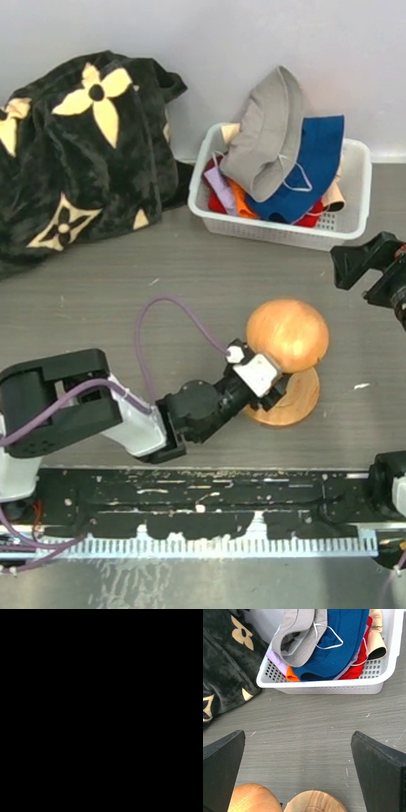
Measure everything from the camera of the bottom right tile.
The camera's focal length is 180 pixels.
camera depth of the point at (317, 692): 50.1cm.
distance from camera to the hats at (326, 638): 43.9cm.
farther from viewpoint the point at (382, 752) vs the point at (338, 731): The point at (338, 731).
